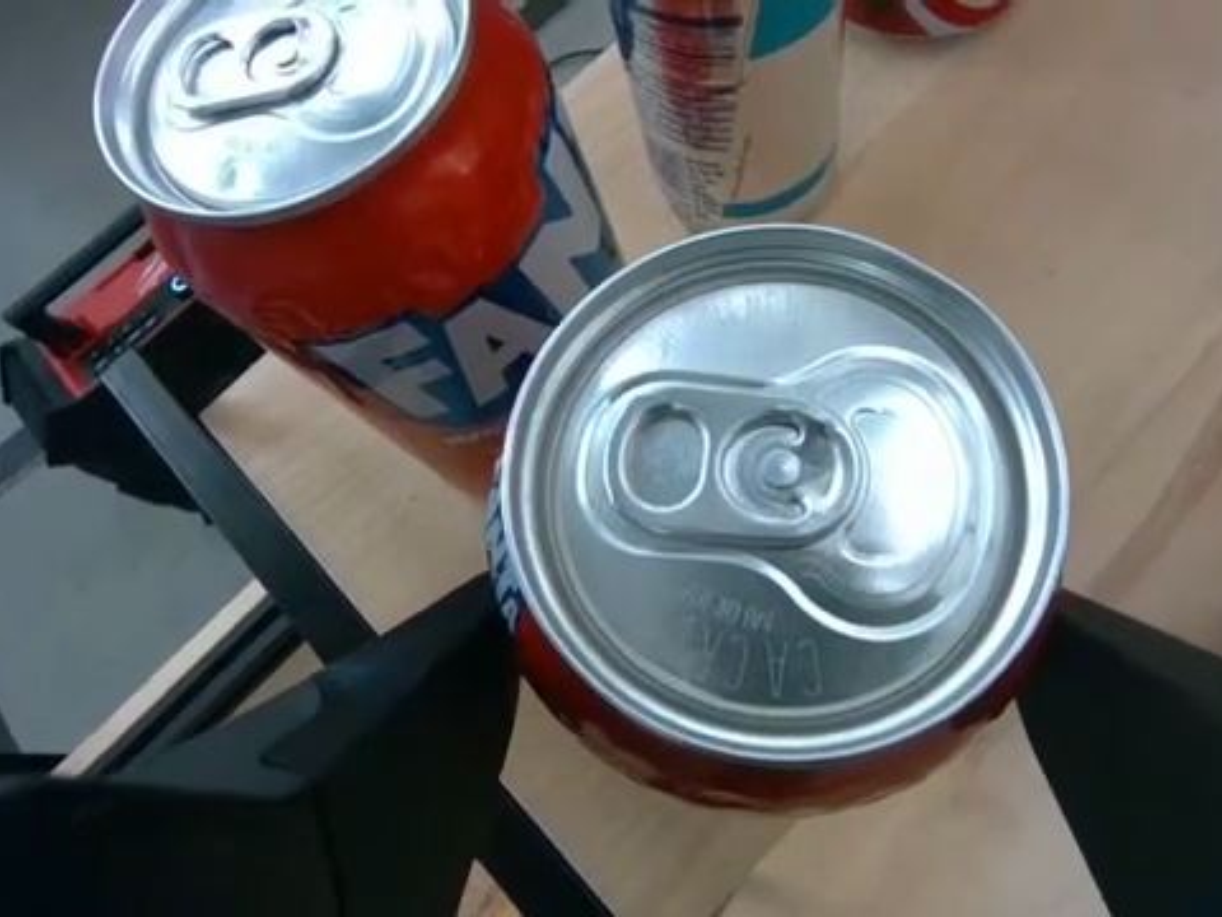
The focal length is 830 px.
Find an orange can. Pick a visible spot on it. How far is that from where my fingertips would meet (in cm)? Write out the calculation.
Where the fingertips would meet: pixel (765, 610), depth ≈ 11.0 cm
Orange can: pixel (787, 510), depth ≈ 8.5 cm
Ahead = object depth − fingertip depth = 8.5 − 11.0 = -2.5 cm
Right of the fingertips ≈ 0.0 cm
Down from the fingertips ≈ -1.5 cm
Distance = √(ahead² + right² + down²) = √((-2.5)² + 0.0² + (-1.5)²) = 2.9 cm
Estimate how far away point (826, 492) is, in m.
0.085
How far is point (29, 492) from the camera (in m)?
1.427
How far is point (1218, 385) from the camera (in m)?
0.352
